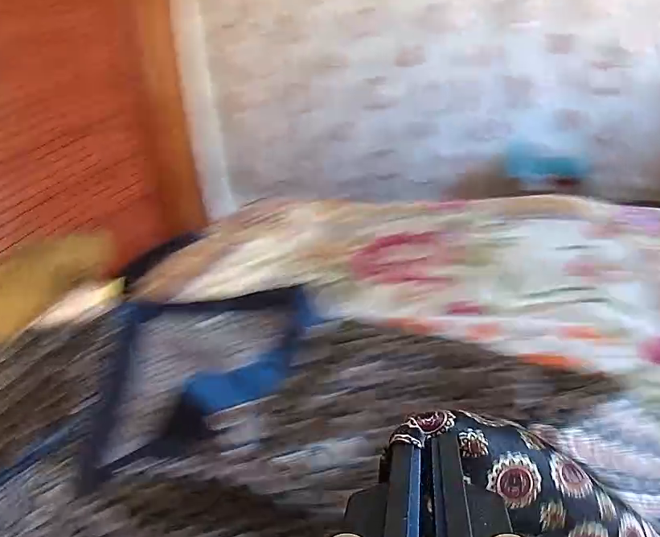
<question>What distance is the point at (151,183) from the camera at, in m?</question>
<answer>roughly 1.403 m</answer>
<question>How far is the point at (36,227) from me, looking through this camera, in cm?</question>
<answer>roughly 102.3 cm</answer>
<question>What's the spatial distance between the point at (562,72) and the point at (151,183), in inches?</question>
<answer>roughly 57.1 in</answer>
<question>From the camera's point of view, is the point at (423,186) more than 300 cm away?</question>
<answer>no</answer>
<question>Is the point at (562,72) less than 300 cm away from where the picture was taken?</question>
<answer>yes</answer>
